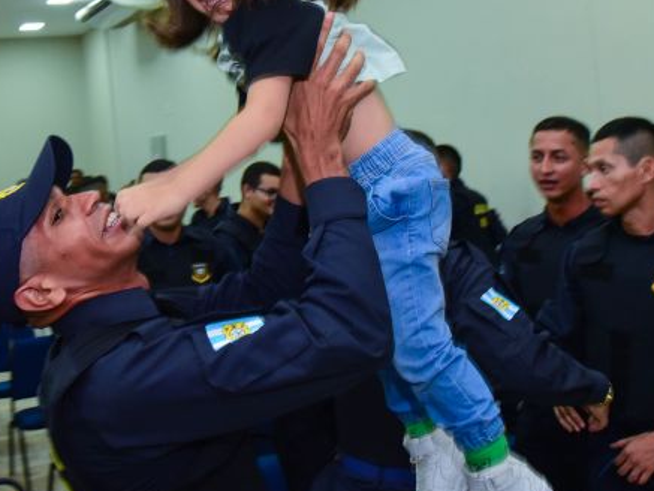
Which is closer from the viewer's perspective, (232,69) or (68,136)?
(232,69)

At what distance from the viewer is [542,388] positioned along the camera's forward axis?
2.27 meters

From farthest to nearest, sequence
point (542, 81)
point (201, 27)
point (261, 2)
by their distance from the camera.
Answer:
point (542, 81) → point (201, 27) → point (261, 2)

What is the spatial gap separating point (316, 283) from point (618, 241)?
1963 millimetres

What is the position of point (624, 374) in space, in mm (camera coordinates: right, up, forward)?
(906, -394, 2987)

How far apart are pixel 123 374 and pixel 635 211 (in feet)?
7.10

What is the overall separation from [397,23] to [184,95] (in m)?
5.03

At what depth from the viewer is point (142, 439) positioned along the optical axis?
138cm

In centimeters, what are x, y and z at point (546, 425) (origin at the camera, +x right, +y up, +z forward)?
(79, -65, 351)

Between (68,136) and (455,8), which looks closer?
(455,8)

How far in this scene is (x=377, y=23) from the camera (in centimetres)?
738

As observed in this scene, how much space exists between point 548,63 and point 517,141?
1.90 ft

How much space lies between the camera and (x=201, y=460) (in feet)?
4.76

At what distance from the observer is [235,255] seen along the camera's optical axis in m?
4.98

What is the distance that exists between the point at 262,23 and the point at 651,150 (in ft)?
6.17

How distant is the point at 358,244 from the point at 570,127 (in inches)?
125

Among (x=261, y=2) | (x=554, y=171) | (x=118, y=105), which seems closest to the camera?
(x=261, y=2)

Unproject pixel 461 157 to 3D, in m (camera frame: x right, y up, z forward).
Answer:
(0.94, 0.62, 6.71)

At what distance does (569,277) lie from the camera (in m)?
3.19

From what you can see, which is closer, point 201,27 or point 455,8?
point 201,27

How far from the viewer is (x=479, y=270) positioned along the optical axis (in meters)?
2.25

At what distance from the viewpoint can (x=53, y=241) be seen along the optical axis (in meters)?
1.47

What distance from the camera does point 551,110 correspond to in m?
5.79
